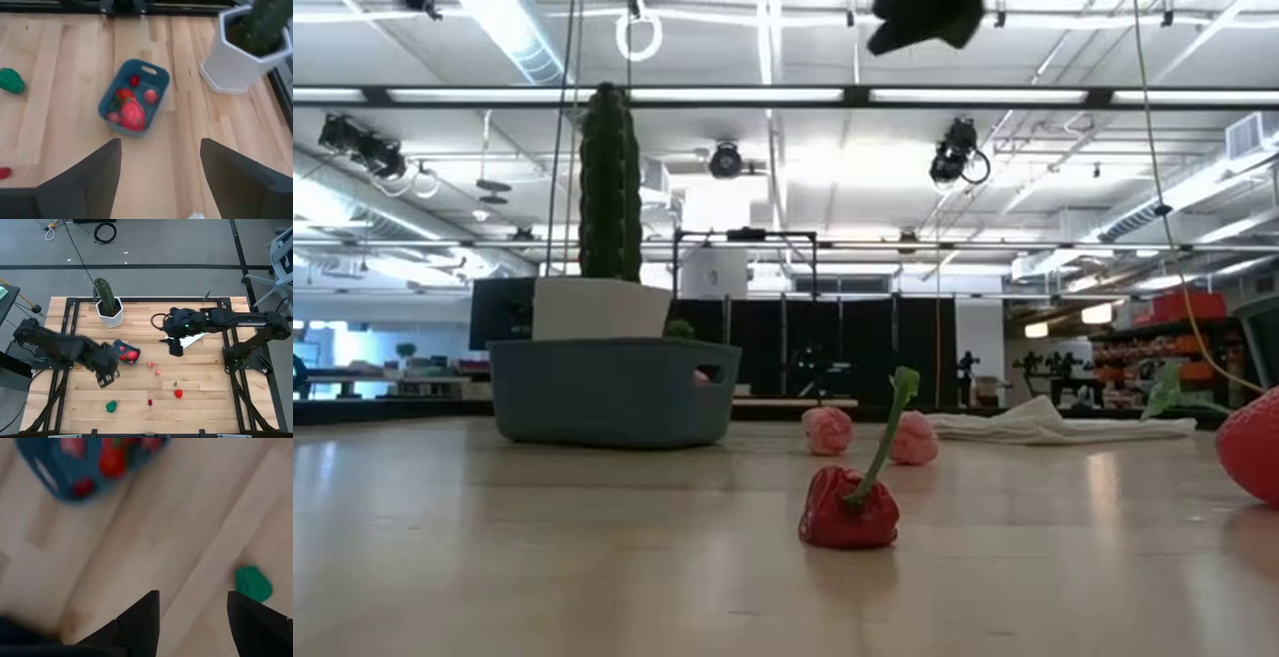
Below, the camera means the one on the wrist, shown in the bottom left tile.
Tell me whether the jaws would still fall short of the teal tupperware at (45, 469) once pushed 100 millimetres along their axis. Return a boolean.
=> True
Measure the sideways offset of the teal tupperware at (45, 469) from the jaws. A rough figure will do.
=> Roughly 158 millimetres to the left for the teal tupperware at (45, 469).
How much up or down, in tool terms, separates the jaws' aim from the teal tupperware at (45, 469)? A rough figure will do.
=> You need 71 millimetres up.
